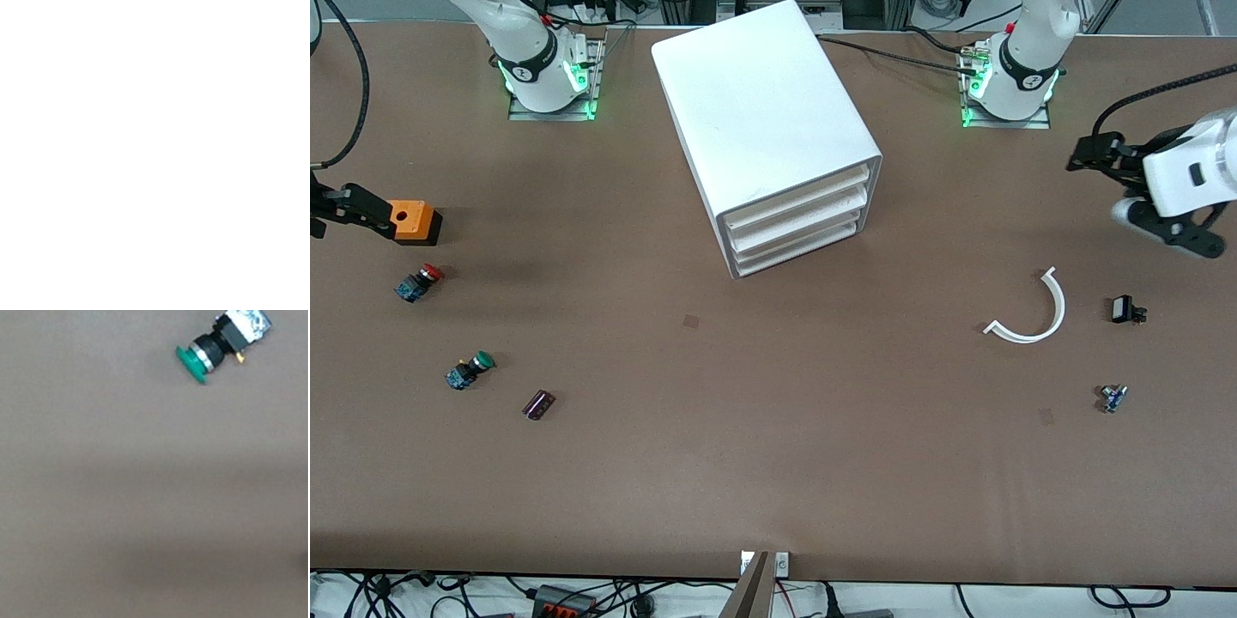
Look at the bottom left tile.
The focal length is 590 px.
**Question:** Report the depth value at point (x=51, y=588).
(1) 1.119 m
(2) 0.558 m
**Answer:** 2

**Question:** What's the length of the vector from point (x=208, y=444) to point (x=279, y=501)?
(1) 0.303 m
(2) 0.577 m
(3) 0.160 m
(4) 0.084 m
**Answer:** 4

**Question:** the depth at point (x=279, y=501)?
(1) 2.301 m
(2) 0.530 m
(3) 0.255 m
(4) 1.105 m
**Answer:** 2

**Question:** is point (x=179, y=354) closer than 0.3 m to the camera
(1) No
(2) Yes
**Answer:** 1

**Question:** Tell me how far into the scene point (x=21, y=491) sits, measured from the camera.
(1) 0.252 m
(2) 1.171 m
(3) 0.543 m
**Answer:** 3

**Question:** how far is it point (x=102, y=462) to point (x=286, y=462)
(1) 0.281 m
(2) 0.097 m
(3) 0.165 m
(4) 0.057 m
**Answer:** 3

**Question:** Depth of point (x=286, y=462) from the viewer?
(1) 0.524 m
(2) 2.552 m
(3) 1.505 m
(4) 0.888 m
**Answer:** 1

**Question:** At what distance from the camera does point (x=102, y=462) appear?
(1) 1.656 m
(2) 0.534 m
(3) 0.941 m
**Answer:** 2

